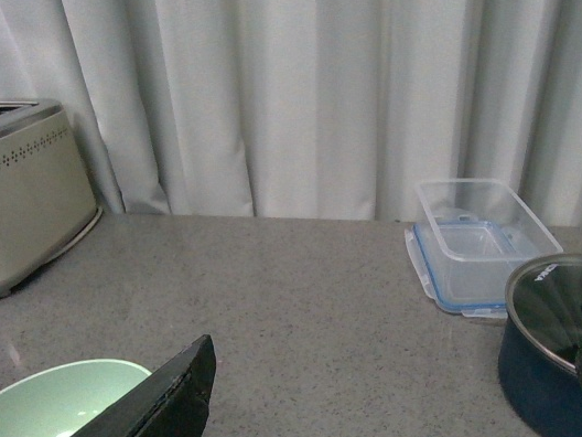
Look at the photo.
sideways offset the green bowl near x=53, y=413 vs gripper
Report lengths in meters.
Left by 0.239 m.
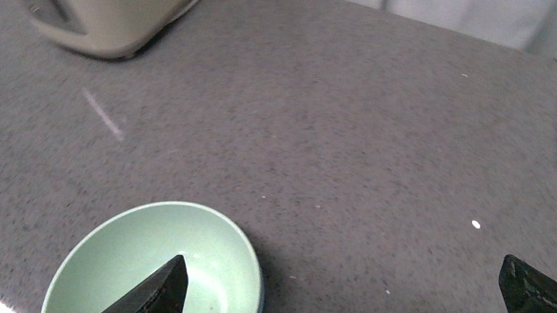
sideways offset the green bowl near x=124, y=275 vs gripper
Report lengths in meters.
Left by 0.147 m.
